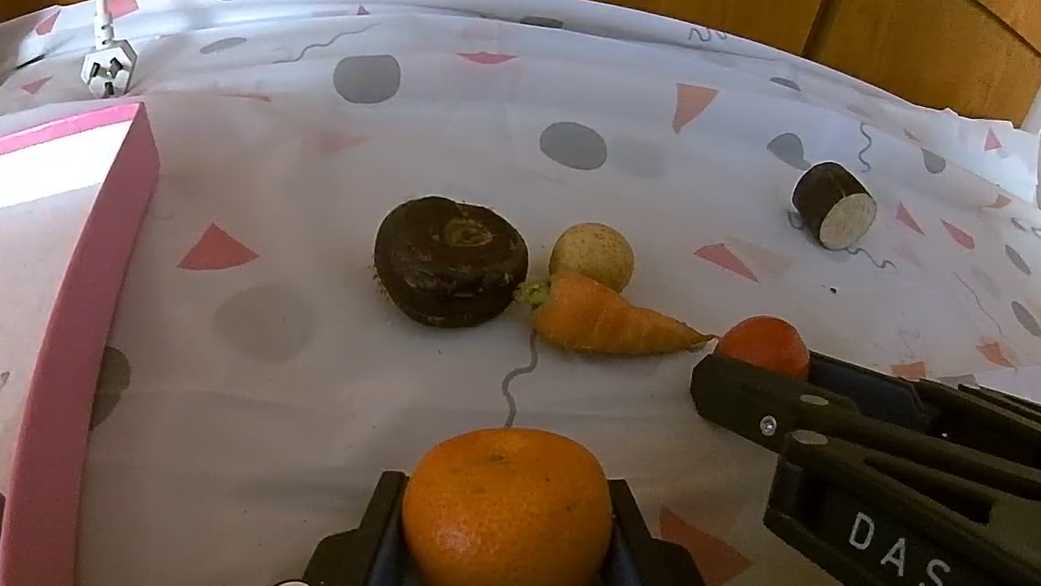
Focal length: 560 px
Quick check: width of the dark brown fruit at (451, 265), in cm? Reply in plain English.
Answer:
For the dark brown fruit at (451, 265), the width is 4.2 centimetres.
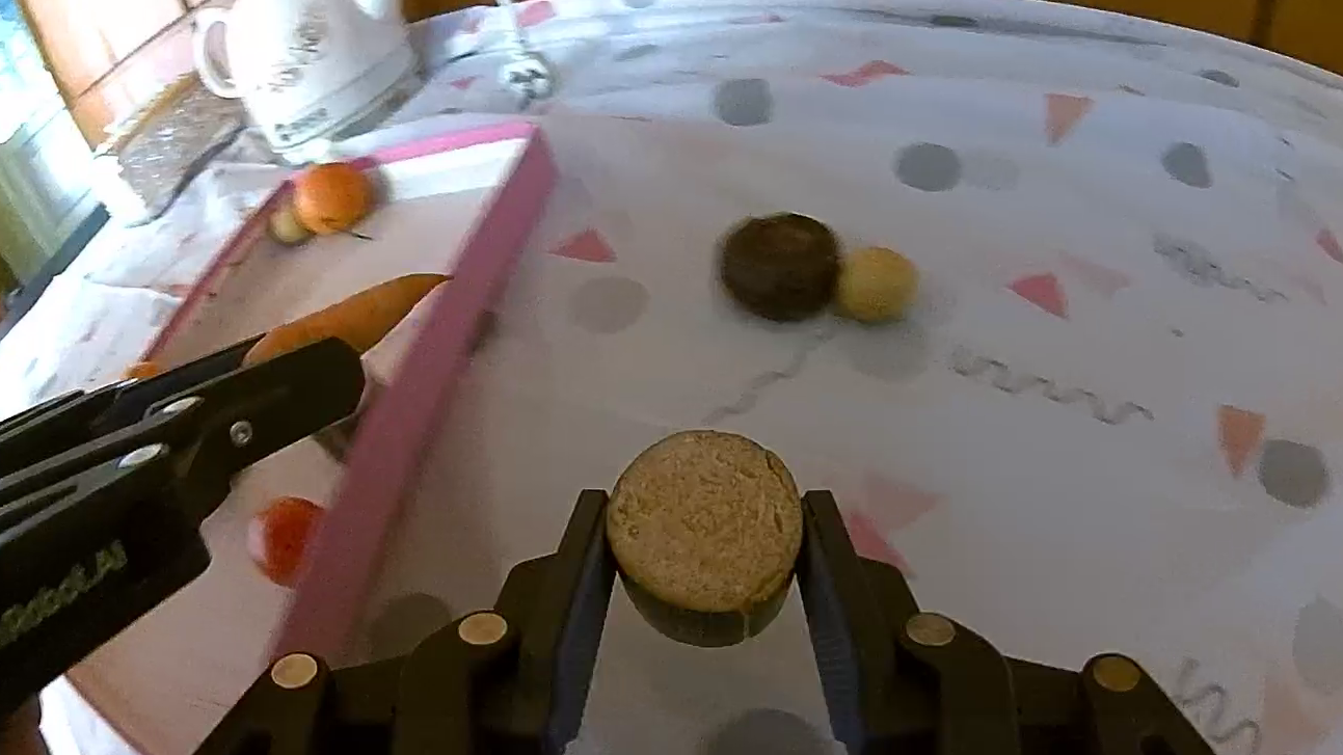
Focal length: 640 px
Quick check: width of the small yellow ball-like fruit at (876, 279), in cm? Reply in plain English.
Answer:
For the small yellow ball-like fruit at (876, 279), the width is 2.6 centimetres.
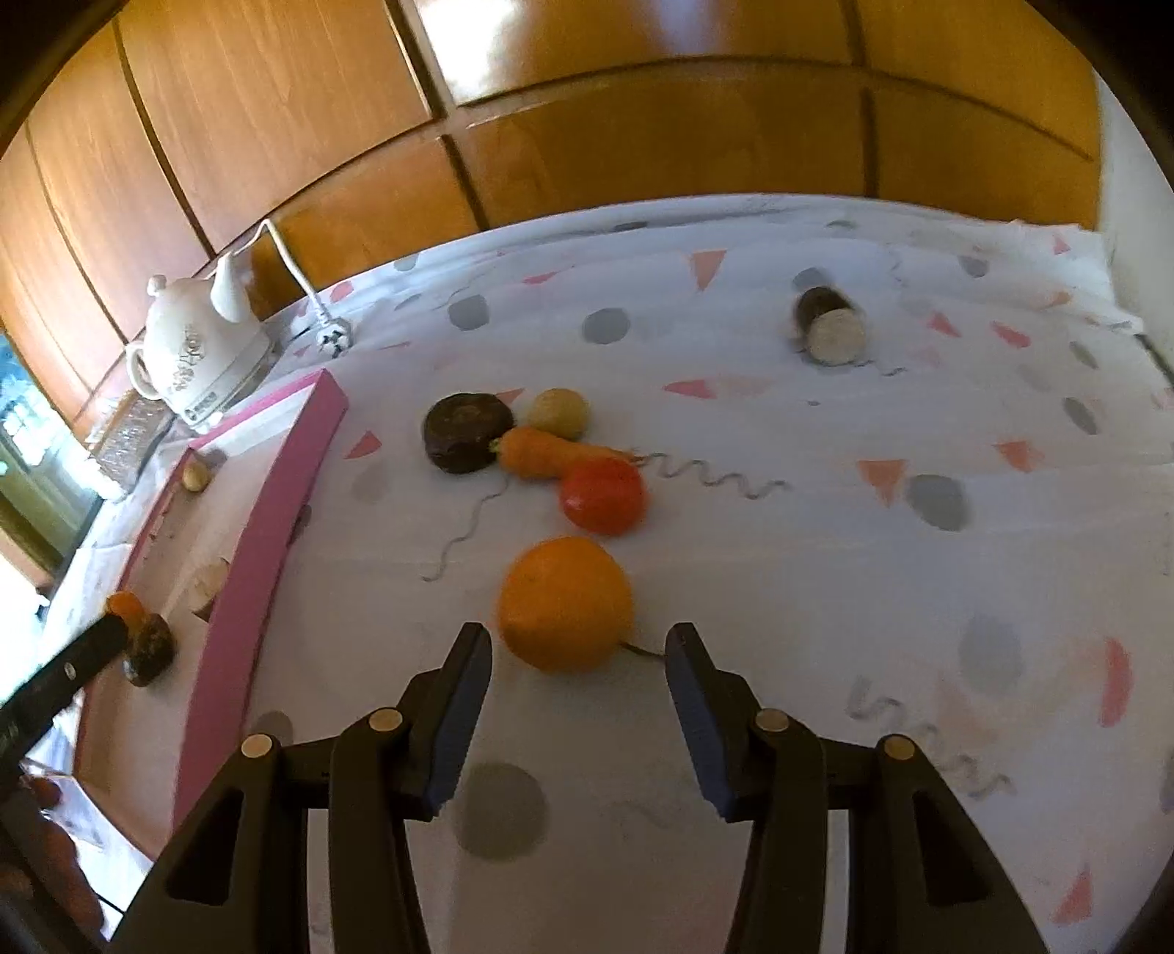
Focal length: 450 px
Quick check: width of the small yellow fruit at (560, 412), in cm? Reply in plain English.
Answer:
For the small yellow fruit at (560, 412), the width is 2.6 centimetres.
